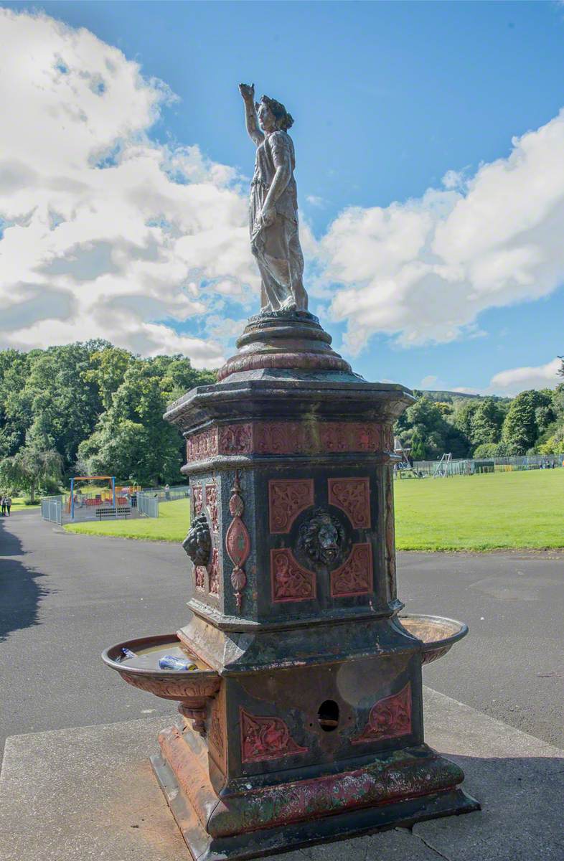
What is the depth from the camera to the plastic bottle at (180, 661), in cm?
350.0
